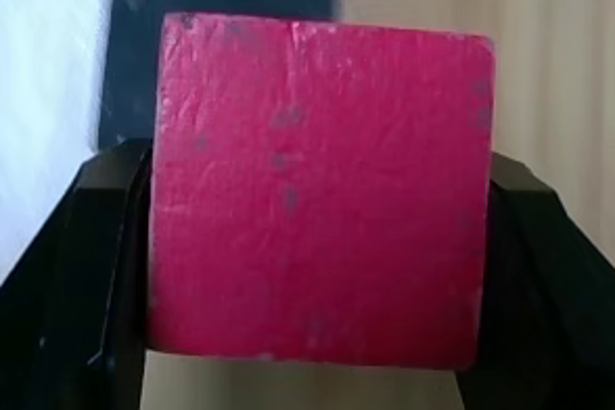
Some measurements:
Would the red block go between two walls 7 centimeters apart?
Yep

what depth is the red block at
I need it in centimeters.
9.6 centimeters

